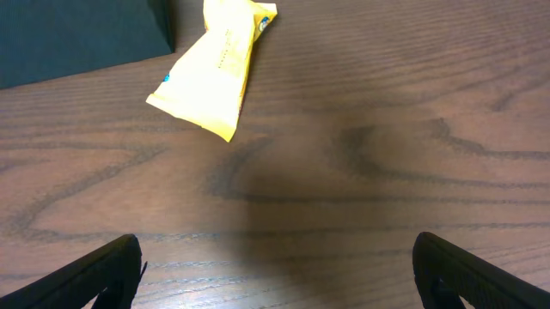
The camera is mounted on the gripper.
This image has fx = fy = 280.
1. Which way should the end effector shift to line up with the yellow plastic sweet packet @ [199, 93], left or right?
left
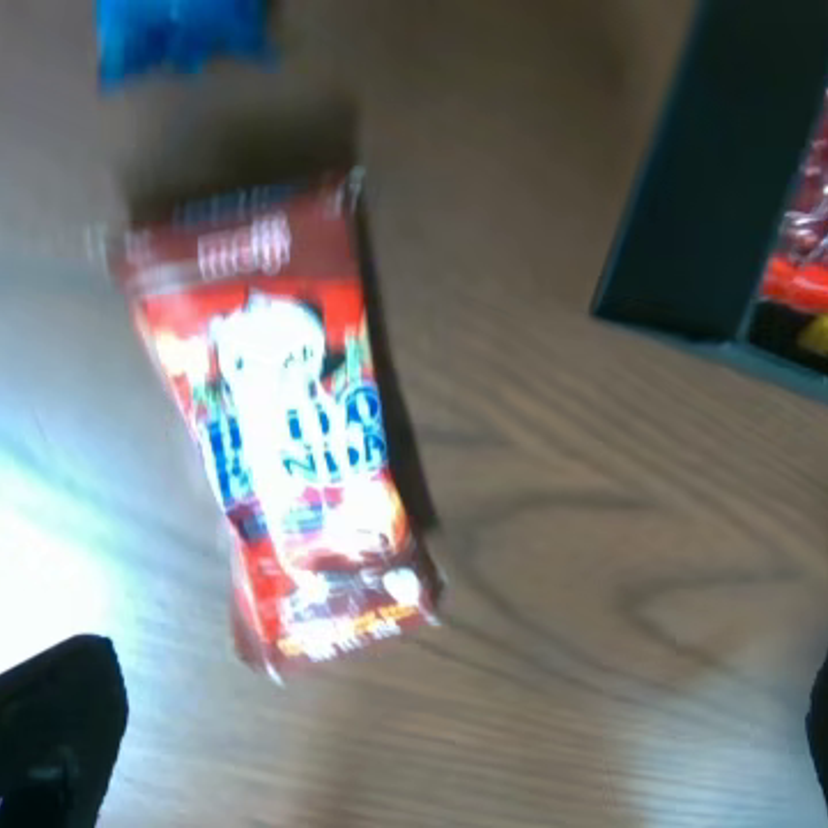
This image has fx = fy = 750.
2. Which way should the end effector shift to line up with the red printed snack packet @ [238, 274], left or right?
left
